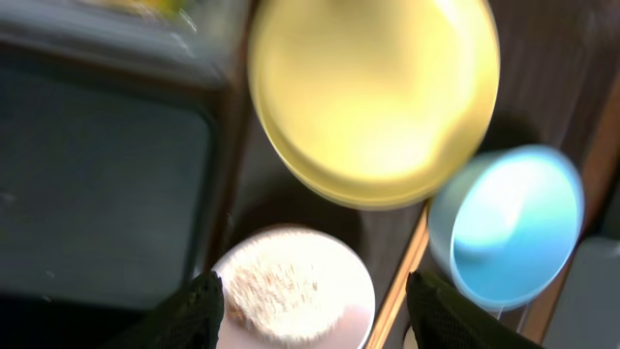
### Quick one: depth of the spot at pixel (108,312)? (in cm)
About 23.7 centimetres.

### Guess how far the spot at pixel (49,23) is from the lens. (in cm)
19.6 centimetres.

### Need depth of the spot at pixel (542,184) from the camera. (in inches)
About 9.8 inches from the camera.

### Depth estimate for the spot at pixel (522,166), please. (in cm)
The depth is 24.1 centimetres.

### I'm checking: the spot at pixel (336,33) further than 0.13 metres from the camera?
yes

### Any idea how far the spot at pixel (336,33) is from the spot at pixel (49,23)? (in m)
Roughly 0.187 metres.

